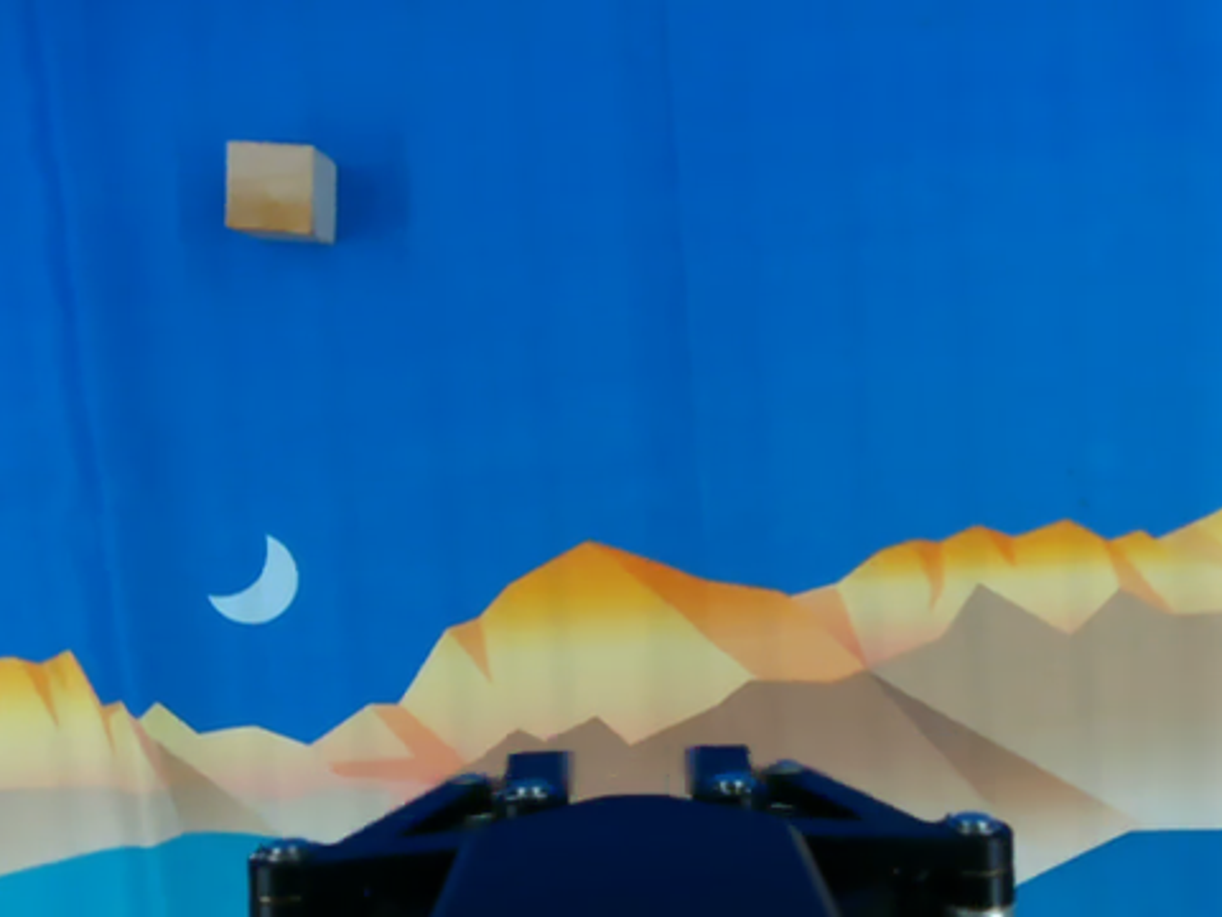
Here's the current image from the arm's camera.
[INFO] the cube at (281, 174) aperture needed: 3.7 centimetres
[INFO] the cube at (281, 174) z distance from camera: 41.1 centimetres
